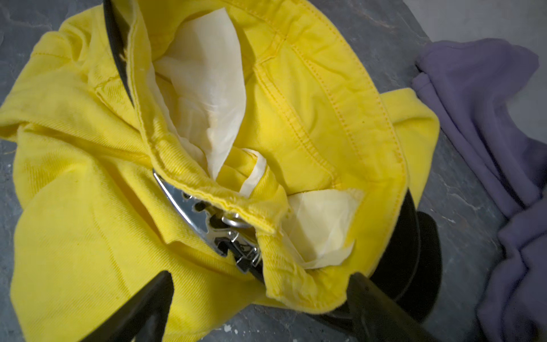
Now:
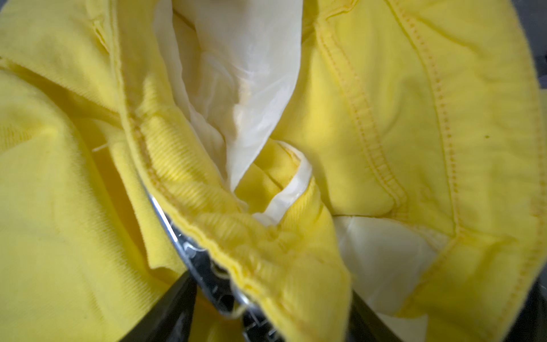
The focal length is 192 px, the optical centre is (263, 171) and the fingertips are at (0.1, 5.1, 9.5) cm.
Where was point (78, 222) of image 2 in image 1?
[112, 217]
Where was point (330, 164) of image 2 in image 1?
[281, 158]
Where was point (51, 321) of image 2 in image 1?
[91, 312]
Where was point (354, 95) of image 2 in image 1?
[285, 110]
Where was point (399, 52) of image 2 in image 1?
[307, 80]
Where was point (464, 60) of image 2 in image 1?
[339, 81]
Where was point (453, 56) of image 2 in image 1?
[333, 80]
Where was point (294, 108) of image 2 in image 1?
[248, 125]
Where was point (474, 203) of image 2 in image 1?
[371, 164]
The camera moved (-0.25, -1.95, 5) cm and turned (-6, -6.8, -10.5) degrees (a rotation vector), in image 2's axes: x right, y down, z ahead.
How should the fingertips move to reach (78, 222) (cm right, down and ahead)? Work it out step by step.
Match in image 1: (112, 217)
Lens distortion: small
With the camera's turn undone = (112, 217) rotated by (6, 6.8, 10.5) degrees = (144, 170)
Disparity in x = 144 − 78 = 66 px
Pixels from centre = 144 − 263 = -119 px
Depth = (focal length × move right − pixels from centre × move ahead) ÷ disparity = (192 × (-0.25) − (-119) × 5) ÷ 66 = (-48 − (-595)) ÷ 66 = 547 ÷ 66 = 8.3 cm
Right of the camera = (x − centre x) × depth ÷ focal length = (78 − 263) × 8.3 ÷ 192 = -8.0 cm
Down from the camera = (y − centre y) × depth ÷ focal length = (222 − 171) × 8.3 ÷ 192 = 2.2 cm
From the fingertips = (right, down, depth) − fingertips = (-8.0, 2.2, 8.3) − (0.1, 5.1, 9.5) = (-8.1, -2.9, -1.2) cm
Between the fingers? no
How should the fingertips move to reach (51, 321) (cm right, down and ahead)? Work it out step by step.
Match in image 1: (91, 312)
Lens distortion: small
With the camera's turn undone = (91, 312) rotated by (6, 6.8, 10.5) degrees = (119, 246)
Disparity in y = 246 − 321 = -75 px
Pixels from centre = 246 − 171 = 75 px
Depth = (focal length × move down − pixels from centre × move ahead) ÷ disparity = (192 × (-1.95) − 75 × 5) ÷ (-75) = (-374.4 − 375) ÷ (-75) = -749.4 ÷ (-75) = 10.0 cm
Right of the camera ≈ -11.1 cm
Down from the camera ≈ 7.3 cm
From the fingertips = (right, down, depth) − fingertips = (-11.1, 7.3, 10.0) − (0.1, 5.1, 9.5) = (-11.2, 2.2, 0.5) cm
Between the fingers? no
